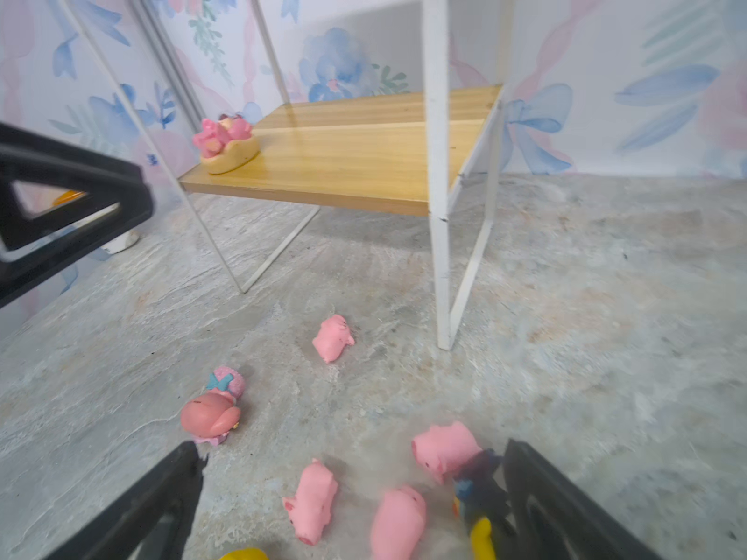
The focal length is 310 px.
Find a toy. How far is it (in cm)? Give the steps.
Location: (400, 520)
Endpoints: (374, 517), (421, 534)
Span in pixels = sqrt((421 - 374)^2 + (534 - 517)^2) = 50 px
Physical span ≈ 3.1 cm
Distance = focal length * physical span / span in pixels = 310 * 3.1 / 50 = 19.2 cm
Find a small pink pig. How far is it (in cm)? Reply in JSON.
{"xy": [307, 508], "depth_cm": 21.8}
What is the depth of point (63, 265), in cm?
13.7
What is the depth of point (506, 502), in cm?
19.9
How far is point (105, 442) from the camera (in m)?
0.324
